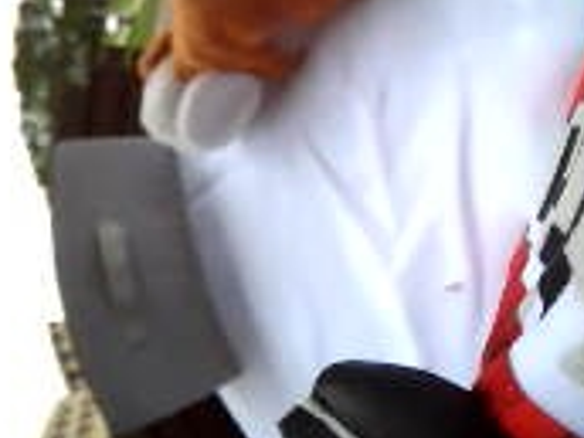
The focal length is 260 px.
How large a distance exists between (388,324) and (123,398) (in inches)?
9.86

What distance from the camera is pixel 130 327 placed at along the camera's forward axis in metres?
0.221

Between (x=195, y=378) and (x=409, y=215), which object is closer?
(x=409, y=215)

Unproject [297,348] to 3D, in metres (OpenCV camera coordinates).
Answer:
(0.002, 0.097, 0.187)

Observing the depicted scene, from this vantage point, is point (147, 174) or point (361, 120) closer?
point (361, 120)

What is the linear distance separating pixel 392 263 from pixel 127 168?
276 mm

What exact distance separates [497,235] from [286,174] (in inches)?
4.94

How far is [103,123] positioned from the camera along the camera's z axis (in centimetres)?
104.1

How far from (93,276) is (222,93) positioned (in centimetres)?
20.7

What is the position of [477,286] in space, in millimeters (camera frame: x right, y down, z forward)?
(82, 32, 99)

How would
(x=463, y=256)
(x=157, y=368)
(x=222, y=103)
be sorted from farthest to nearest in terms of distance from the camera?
1. (x=157, y=368)
2. (x=222, y=103)
3. (x=463, y=256)

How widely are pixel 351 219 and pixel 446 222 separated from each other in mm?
51

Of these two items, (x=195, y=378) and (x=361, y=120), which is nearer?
(x=361, y=120)

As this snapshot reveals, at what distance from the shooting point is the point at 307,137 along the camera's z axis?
0.155 meters

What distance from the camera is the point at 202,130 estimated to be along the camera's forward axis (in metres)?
0.158

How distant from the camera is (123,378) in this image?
203 mm

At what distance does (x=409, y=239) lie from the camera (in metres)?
0.120

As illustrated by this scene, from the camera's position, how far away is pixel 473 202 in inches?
3.81

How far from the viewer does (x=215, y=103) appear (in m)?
0.151

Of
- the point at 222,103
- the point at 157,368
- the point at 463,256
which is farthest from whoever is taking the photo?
the point at 157,368

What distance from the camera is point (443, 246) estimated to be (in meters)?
0.108

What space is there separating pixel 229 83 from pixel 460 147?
0.132 metres

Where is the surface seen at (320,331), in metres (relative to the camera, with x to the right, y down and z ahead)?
(0.018, 0.075, 0.168)
